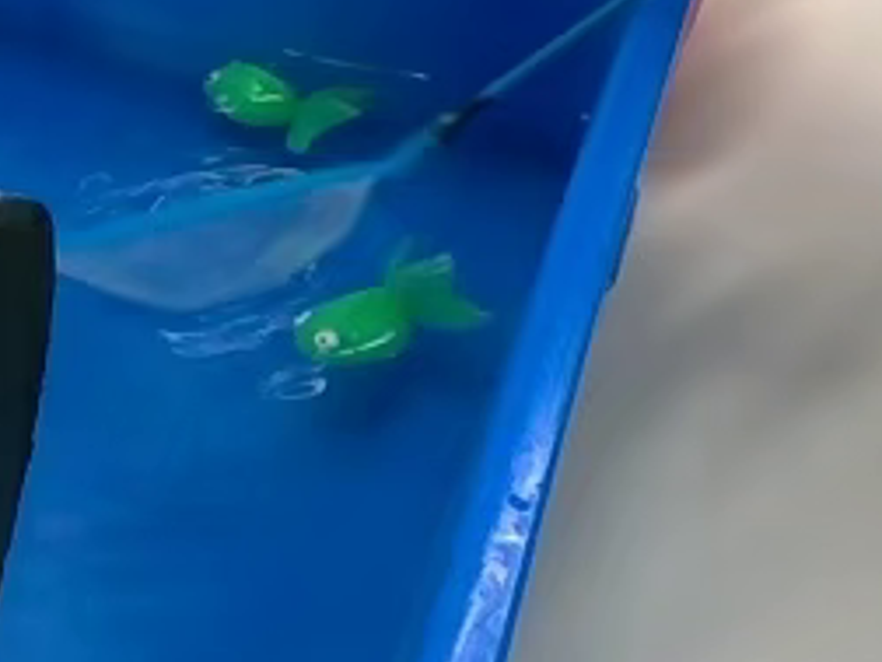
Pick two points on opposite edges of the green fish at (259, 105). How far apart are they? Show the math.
Actual size ≈ 3.1 cm
Opposite edges: (206, 93), (339, 123)
Size in pixels = √((339 - 206)² + (123 - 93)²) = 136 px
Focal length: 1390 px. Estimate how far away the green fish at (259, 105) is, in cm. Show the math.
Depth = focal length · actual size / size in pixels = 1390 · 3.1 / 136 = 31.7 cm
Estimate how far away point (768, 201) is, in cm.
31.6
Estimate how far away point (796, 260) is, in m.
0.30
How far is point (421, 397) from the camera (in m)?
0.25
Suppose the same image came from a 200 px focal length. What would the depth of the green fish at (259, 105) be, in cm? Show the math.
Depth = focal length · actual size / size in pixels = 200 · 3.1 / 136 = 4.6 cm
